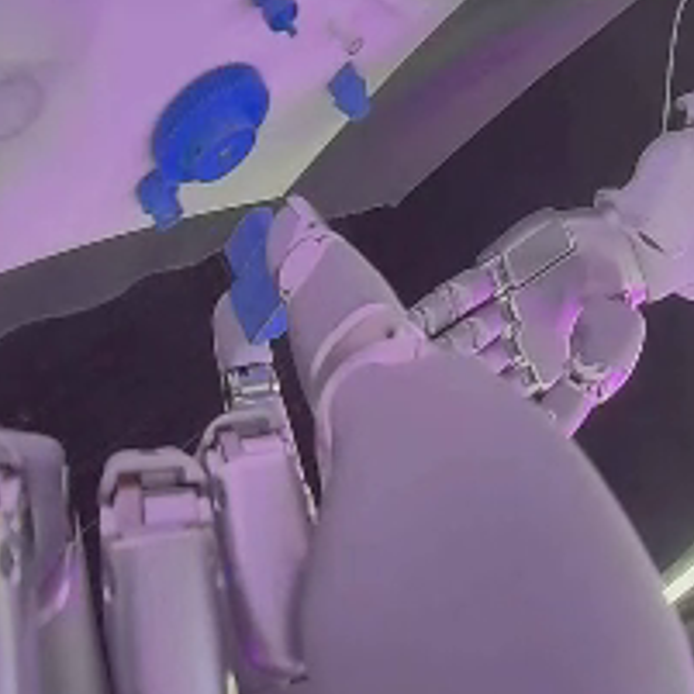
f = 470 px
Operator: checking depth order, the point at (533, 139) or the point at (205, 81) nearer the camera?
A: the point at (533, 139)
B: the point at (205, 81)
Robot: B
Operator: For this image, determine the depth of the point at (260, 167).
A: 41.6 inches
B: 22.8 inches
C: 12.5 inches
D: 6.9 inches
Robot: C
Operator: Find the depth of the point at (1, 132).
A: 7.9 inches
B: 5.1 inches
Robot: B
